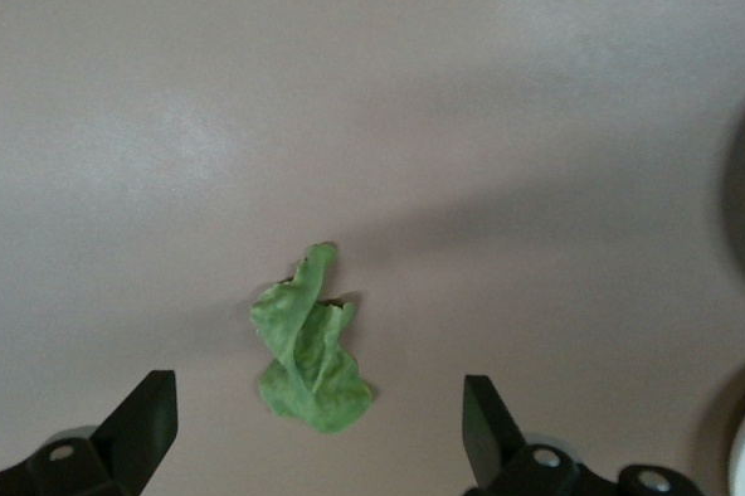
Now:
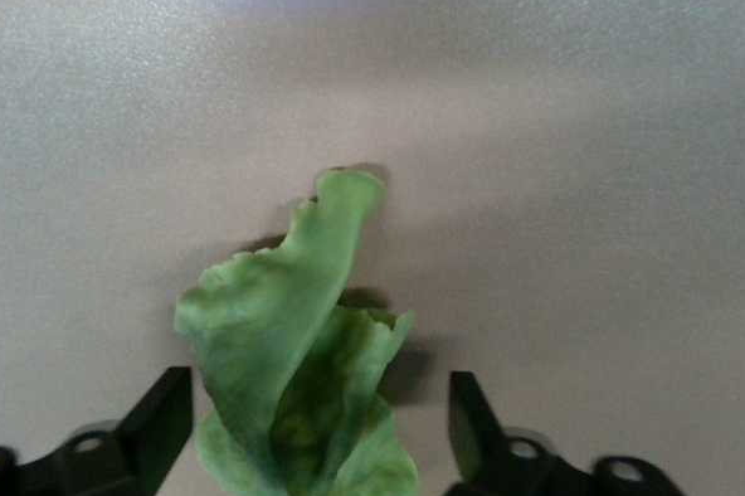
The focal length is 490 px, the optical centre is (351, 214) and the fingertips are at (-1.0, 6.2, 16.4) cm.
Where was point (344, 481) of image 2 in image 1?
[331, 389]
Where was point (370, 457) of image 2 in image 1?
[344, 383]
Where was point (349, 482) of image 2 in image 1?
[334, 391]
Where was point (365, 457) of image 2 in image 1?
[341, 382]
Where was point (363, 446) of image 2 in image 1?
[339, 376]
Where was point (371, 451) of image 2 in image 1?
[345, 380]
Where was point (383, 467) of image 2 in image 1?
[351, 390]
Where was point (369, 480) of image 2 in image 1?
[344, 392]
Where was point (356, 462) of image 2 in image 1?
[336, 383]
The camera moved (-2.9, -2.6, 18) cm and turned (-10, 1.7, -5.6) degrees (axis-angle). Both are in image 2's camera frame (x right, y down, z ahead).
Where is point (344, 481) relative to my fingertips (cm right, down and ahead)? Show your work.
Match in image 1: (331, 389)
Lens distortion: small
Without the rotation = (331, 389) rotated by (10, -1.7, 5.6) degrees = (305, 294)
Shift in y = 294 - 481 = -187 px
Pixels from centre = 294 - 214 = 80 px
Depth = (focal length * move down - pixels from centre * move ahead) / shift = (490 * (-2.6) - 80 * 18) / (-187) = (-1274 - 1440) / (-187) = -2714 / (-187) = 14.5 cm
Right of the camera = (x - centre x) * depth / focal length = (344 - 351) * 14.5 / 490 = -0.2 cm
Down from the camera = (y - centre y) * depth / focal length = (481 - 214) * 14.5 / 490 = 7.9 cm
From the fingertips = (right, down, depth) - fingertips = (-0.2, 7.9, 14.5) - (-1.0, 6.2, 16.4) = (0.8, 1.7, -1.9) cm
Between the fingers? maybe
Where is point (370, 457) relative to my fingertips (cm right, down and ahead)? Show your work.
Match in image 1: (344, 383)
Lens distortion: small
Without the rotation = (344, 383) rotated by (10, -1.7, 5.6) degrees = (318, 290)
Shift in y = 290 - 457 = -167 px
Pixels from centre = 290 - 214 = 76 px
Depth = (focal length * move down - pixels from centre * move ahead) / shift = (490 * (-2.6) - 76 * 18) / (-167) = (-1274 - 1368) / (-167) = -2642 / (-167) = 15.8 cm
Right of the camera = (x - centre x) * depth / focal length = (370 - 351) * 15.8 / 490 = 0.6 cm
Down from the camera = (y - centre y) * depth / focal length = (457 - 214) * 15.8 / 490 = 7.8 cm
From the fingertips = (right, down, depth) - fingertips = (0.6, 7.8, 15.8) - (-1.0, 6.2, 16.4) = (1.6, 1.6, -0.6) cm
Between the fingers? maybe
